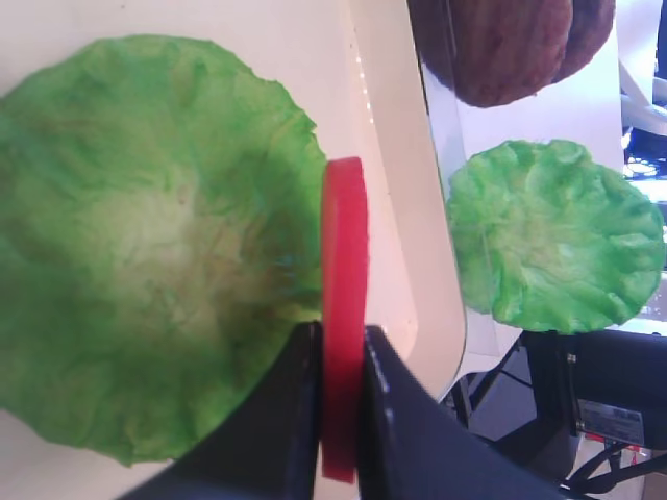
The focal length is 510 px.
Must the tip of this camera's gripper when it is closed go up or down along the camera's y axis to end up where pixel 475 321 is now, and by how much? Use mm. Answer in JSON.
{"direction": "down", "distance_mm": 28}

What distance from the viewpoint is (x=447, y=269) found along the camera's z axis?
0.268m

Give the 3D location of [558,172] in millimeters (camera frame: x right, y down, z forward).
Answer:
(118, -29, 270)

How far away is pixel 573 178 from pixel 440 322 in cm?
10.3

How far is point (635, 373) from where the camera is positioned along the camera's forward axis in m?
0.437

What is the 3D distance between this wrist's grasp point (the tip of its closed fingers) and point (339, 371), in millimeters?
27

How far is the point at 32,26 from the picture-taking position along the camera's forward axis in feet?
0.438

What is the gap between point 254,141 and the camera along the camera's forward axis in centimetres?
16.0

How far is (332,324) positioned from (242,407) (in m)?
0.021

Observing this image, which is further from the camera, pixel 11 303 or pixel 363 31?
pixel 363 31

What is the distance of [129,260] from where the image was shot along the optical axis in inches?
5.24

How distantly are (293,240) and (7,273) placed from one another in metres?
0.085

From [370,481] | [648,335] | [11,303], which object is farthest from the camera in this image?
[648,335]

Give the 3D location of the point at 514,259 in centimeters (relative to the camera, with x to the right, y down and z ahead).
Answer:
(10.7, 2.0, 30.4)

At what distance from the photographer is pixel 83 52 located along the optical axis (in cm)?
12.2

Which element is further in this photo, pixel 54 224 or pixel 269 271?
pixel 269 271

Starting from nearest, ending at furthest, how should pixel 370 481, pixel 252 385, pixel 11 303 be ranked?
pixel 370 481 < pixel 11 303 < pixel 252 385

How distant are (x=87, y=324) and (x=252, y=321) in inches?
2.02

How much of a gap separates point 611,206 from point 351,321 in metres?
0.223

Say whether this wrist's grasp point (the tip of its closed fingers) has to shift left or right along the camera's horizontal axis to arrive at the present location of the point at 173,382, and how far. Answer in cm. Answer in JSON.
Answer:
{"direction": "left", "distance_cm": 4.6}

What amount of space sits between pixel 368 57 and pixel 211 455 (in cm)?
20.3

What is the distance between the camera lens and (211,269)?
0.151 m

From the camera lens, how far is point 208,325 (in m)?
0.152

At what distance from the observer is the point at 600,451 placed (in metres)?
0.486

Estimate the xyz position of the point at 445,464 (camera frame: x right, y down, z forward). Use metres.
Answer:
(0.014, 0.030, 0.065)

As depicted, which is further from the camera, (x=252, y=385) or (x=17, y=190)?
(x=252, y=385)

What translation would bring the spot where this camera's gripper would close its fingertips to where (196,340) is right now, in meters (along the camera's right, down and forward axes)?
(-0.041, 0.005, 0.027)
